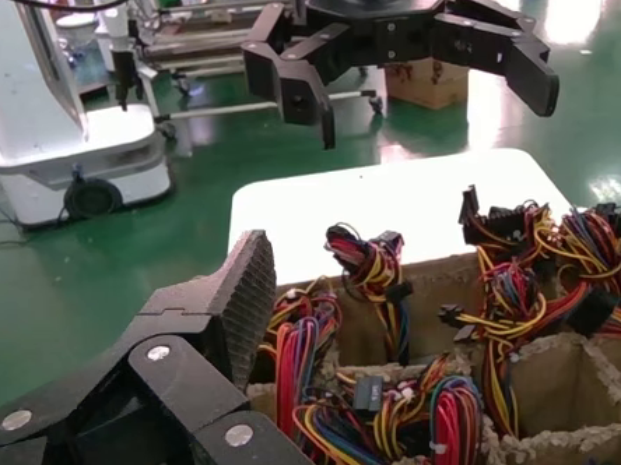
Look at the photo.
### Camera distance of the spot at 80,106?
245 cm

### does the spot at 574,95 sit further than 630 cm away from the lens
no

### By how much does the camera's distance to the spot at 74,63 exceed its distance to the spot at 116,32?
204 cm

